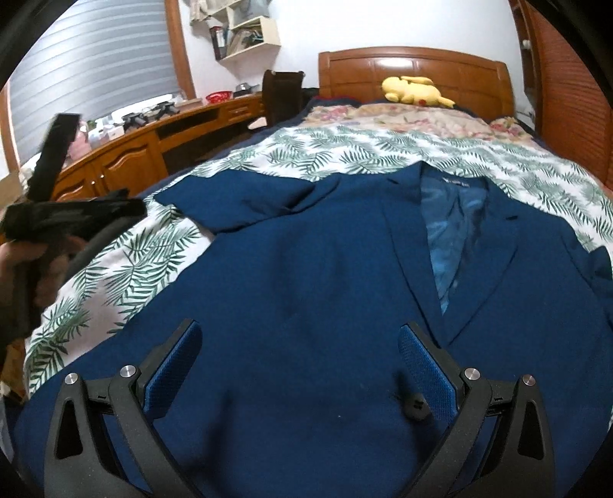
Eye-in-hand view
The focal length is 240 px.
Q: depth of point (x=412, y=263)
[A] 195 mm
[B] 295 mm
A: [A] 195 mm
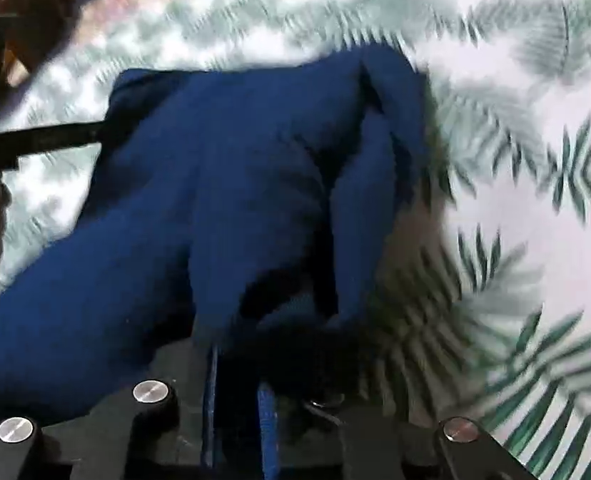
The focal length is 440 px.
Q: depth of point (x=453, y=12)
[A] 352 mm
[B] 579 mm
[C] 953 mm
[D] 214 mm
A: [A] 352 mm
